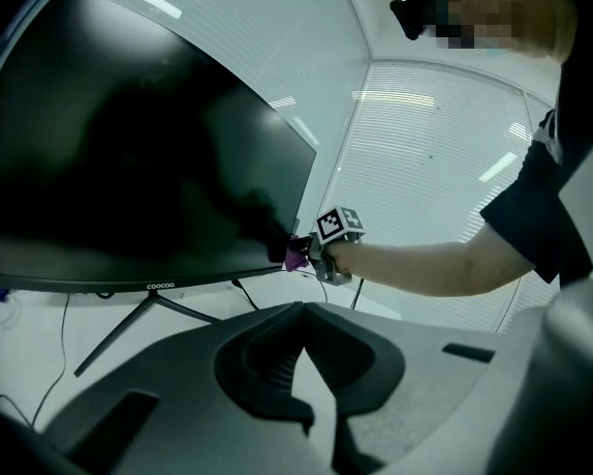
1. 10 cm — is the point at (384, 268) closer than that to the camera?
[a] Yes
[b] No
[b] No
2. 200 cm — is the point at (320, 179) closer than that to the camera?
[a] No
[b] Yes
[b] Yes
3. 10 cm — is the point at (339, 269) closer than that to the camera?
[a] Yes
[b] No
[b] No
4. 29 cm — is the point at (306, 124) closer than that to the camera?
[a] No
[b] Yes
[a] No
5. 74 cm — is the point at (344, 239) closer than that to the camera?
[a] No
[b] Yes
[b] Yes
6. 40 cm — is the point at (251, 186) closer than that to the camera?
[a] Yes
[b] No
[a] Yes
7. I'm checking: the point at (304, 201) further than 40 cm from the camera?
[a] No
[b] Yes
[b] Yes
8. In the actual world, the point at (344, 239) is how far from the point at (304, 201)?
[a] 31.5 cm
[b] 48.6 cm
[b] 48.6 cm
